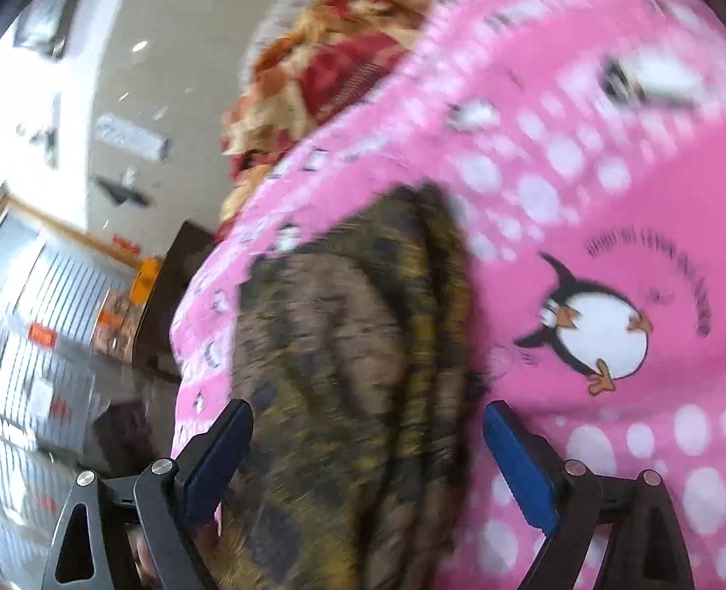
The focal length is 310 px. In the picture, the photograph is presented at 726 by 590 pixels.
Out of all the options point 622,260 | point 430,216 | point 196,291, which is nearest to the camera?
point 622,260

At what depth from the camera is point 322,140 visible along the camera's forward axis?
37.3cm

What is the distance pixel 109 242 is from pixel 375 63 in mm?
2586

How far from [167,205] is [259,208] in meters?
1.695

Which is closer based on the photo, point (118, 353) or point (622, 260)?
point (622, 260)

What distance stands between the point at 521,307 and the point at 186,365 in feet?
2.255

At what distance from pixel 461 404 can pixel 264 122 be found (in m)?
0.731

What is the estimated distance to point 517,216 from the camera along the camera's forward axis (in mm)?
117

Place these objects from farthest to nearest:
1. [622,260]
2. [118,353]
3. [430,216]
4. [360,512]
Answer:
[118,353]
[430,216]
[360,512]
[622,260]

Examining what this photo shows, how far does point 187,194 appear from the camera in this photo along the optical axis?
5.153 feet

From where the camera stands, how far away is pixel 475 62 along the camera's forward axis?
0.149 m

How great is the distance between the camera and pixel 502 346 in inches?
4.47

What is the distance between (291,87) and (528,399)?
0.758 metres

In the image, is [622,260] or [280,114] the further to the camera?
[280,114]

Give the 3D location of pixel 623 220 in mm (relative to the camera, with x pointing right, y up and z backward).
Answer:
(85, 27, -72)

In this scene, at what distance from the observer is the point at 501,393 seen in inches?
4.19

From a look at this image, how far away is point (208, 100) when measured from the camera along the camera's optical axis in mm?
1056

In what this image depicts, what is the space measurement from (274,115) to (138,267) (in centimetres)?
226.6

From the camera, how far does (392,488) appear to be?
10.4cm

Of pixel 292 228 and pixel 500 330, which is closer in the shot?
pixel 500 330

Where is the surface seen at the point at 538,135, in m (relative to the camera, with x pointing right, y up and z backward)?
(0.076, 0.071, -0.105)

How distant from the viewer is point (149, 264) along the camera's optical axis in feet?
5.194

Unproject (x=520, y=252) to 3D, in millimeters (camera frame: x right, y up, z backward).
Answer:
(65, 18, -115)
